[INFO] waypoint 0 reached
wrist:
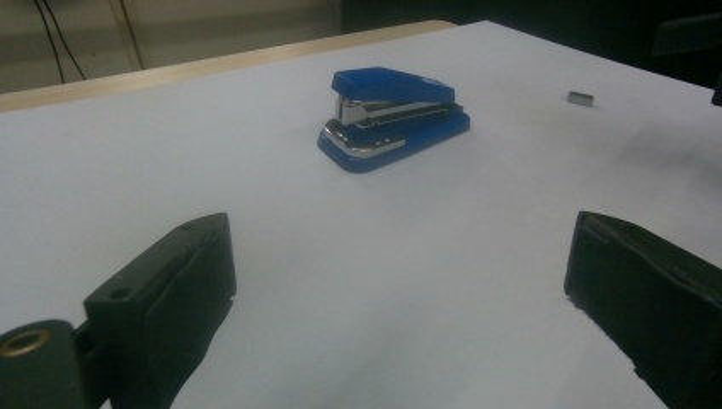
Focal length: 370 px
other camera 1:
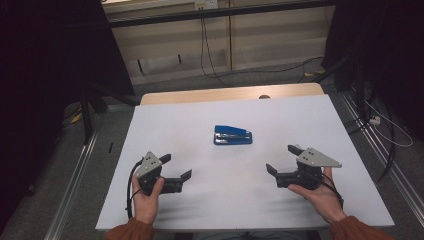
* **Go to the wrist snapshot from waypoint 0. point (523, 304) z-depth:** 19.3 cm
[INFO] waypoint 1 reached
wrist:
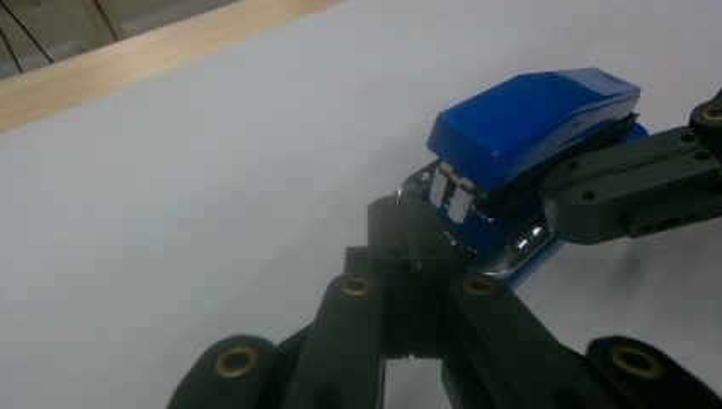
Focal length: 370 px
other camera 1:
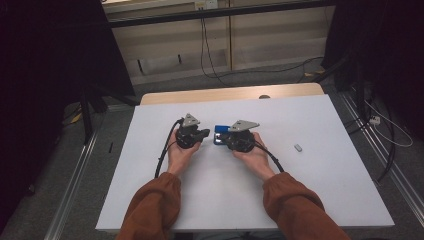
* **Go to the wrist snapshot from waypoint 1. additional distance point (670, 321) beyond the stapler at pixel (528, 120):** 2.1 cm
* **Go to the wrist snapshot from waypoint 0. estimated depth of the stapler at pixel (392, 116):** 28.2 cm
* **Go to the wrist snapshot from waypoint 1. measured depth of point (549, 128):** 10.7 cm
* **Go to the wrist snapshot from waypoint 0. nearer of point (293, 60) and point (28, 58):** Point (293, 60)
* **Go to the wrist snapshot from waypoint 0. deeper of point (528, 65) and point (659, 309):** Point (528, 65)
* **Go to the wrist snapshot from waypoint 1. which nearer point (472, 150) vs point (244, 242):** Point (472, 150)
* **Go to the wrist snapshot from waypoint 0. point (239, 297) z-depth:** 18.4 cm
